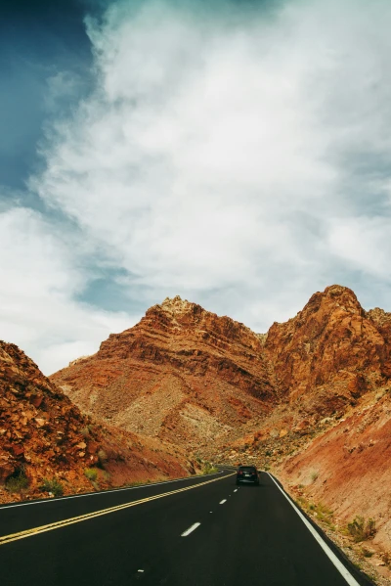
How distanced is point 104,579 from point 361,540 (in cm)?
727

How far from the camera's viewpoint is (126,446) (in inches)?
1308

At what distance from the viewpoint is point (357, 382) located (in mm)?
61936

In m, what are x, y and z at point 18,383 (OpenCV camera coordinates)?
(-9.76, 4.96, 25.90)

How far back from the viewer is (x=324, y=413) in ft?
226

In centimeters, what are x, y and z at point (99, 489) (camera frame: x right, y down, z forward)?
(-472, 970, 2321)

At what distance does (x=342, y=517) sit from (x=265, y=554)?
7442 millimetres

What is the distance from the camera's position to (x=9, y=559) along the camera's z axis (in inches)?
284

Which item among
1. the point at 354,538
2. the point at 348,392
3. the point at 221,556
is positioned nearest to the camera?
the point at 221,556

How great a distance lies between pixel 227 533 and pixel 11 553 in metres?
5.18

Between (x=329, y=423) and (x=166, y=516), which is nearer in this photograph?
(x=166, y=516)

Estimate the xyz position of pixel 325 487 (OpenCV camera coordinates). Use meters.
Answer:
(5.99, 8.97, 21.17)

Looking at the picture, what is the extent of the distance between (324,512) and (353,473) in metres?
2.53

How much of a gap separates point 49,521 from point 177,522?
10.6ft

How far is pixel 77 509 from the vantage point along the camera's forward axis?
1380cm

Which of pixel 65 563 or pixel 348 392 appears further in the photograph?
pixel 348 392

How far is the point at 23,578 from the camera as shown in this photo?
623cm

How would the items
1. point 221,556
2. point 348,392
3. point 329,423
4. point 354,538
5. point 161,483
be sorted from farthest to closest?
point 348,392 → point 329,423 → point 161,483 → point 354,538 → point 221,556

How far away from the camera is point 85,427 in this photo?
2812 cm

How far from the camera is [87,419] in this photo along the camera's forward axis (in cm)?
3097

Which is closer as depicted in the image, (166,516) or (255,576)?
(255,576)

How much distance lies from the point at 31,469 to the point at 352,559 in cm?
1526

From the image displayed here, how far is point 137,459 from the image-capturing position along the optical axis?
107ft
